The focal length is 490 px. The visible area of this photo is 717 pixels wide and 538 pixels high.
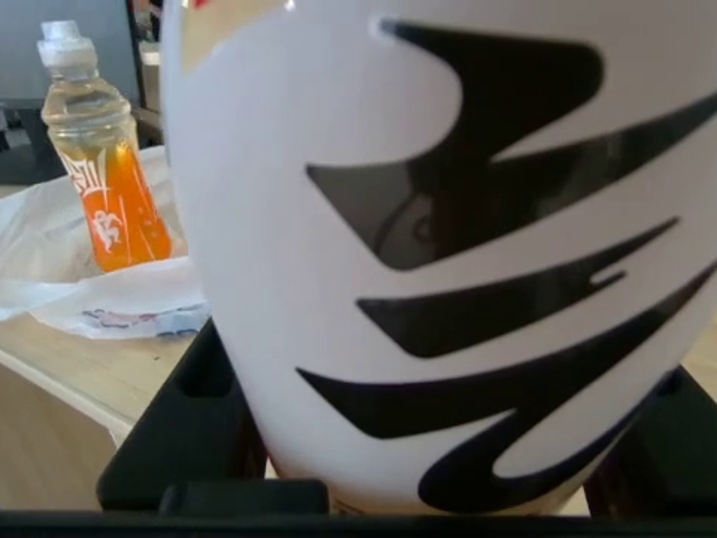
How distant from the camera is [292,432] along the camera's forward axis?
7.2cm

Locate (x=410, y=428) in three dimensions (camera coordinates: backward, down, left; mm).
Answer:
(-63, 20, -7)

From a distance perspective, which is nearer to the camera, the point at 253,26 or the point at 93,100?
the point at 253,26

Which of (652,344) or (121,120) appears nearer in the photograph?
(652,344)

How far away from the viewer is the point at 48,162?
846mm

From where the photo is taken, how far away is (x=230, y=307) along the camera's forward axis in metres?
0.064

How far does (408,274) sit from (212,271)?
0.085 ft

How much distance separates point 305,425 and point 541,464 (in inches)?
1.29

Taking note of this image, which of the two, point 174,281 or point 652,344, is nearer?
point 652,344

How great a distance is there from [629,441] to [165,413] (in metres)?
0.072

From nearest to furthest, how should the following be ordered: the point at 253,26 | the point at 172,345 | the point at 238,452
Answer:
the point at 253,26, the point at 238,452, the point at 172,345

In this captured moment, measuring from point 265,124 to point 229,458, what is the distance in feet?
0.161

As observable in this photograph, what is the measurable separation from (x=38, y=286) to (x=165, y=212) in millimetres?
182

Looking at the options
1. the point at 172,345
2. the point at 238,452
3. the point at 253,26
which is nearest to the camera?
the point at 253,26

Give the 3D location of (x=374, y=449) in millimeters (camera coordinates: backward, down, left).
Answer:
(-67, 24, -2)

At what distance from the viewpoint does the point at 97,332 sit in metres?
0.400

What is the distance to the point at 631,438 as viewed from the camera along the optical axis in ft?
0.241

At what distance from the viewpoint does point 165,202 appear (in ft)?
1.857

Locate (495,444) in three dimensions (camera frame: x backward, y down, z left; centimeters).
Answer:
(-6.4, 2.3, -1.8)

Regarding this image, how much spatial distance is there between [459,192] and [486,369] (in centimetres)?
2.2

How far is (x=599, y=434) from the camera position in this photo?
0.219 feet

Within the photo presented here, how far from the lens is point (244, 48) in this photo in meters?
0.046

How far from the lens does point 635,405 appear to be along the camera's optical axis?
6.6cm
